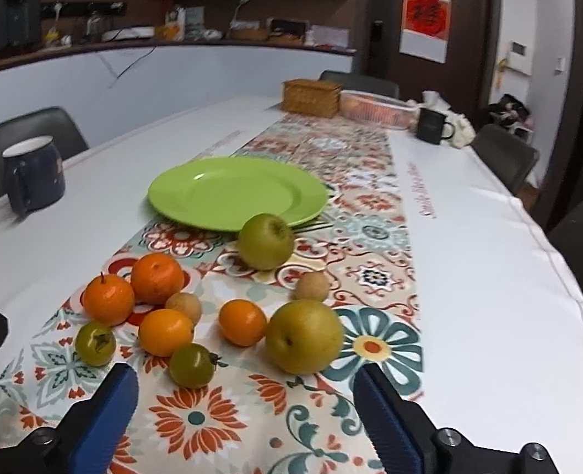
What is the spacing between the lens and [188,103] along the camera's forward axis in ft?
5.935

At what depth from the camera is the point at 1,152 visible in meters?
0.428

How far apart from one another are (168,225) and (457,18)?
2.534m

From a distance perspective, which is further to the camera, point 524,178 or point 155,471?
point 524,178

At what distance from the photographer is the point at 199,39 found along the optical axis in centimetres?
176.3

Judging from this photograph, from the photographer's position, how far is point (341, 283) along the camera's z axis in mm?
303

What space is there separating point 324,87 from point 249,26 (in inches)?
59.60

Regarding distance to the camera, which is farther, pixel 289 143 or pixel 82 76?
pixel 82 76

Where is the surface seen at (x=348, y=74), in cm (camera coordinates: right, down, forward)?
(27.4, -73.5, 140.6)

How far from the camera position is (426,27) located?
1933mm

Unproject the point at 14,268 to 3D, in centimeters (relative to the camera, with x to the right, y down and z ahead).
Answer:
(-27.6, 2.5, 25.8)

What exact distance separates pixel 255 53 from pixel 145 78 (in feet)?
2.577

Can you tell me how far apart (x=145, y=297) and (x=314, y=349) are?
13.1 centimetres

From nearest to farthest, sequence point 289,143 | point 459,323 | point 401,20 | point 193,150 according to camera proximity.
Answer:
point 459,323 < point 193,150 < point 289,143 < point 401,20

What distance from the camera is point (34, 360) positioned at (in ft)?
0.588

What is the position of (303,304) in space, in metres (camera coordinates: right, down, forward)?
(0.008, 0.041, 0.205)

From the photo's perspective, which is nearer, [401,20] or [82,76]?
[82,76]

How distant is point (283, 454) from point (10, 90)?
1168 mm

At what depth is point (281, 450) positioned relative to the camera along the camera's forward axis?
16.3 centimetres

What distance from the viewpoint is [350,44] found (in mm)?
1962

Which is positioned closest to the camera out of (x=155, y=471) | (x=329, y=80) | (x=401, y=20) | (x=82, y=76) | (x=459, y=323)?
(x=155, y=471)

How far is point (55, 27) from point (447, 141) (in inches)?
67.67

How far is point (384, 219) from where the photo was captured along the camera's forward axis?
429mm
